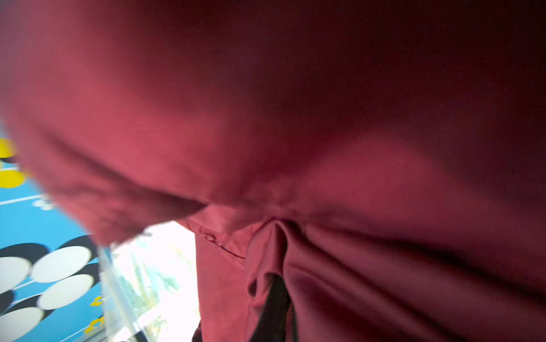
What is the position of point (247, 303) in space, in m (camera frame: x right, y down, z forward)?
(-0.023, 0.082, 0.121)

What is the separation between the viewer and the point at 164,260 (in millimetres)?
219

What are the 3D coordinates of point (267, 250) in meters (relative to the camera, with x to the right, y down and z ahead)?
(-0.007, 0.035, 0.086)

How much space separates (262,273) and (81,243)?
538mm

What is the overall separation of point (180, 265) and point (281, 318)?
17.8 centimetres

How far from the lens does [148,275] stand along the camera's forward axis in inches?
10.14

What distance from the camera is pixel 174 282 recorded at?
21.1 cm

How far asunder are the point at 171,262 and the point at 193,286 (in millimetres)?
43

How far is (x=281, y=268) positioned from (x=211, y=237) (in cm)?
6.6

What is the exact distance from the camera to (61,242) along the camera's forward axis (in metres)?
0.377

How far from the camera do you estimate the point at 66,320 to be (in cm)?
45.7

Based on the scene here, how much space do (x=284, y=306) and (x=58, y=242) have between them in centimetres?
54.4

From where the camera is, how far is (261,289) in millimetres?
87

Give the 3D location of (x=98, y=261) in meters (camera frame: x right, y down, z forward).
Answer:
(-0.429, 0.204, 0.439)

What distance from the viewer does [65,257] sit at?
0.394 meters

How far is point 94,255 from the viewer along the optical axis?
434 millimetres

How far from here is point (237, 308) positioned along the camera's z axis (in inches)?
4.92

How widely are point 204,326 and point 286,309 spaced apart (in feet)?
0.351
